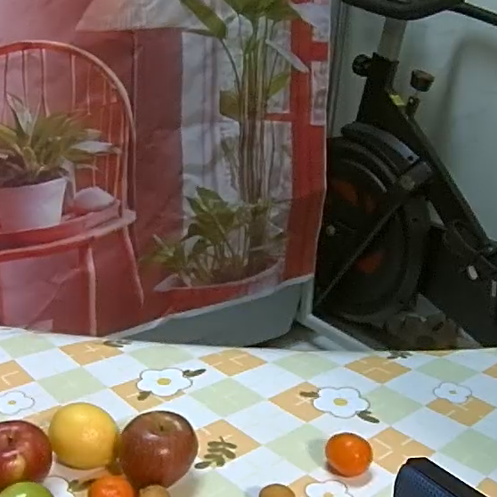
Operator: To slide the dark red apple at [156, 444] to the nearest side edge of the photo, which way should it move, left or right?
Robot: left
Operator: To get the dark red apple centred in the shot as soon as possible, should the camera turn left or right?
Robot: left
